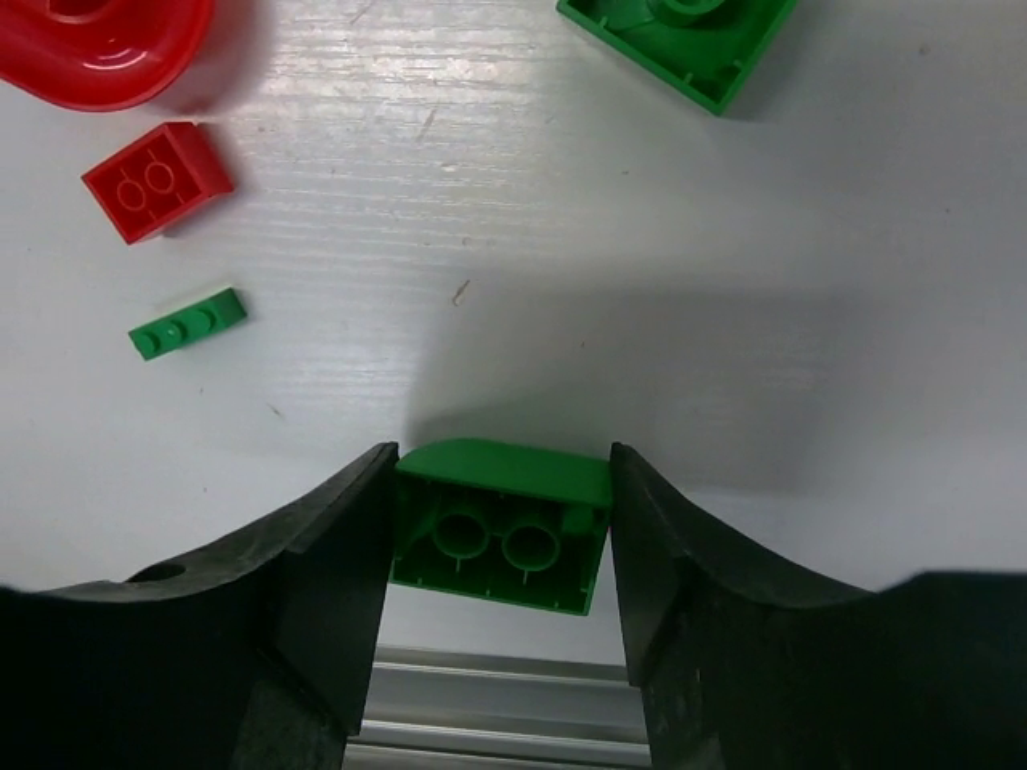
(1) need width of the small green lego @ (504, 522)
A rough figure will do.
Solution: My estimate is 0.05 m.
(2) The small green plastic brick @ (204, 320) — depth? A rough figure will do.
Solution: Estimated at 0.14 m.
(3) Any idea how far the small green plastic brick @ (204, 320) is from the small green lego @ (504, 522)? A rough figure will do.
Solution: Approximately 0.08 m.
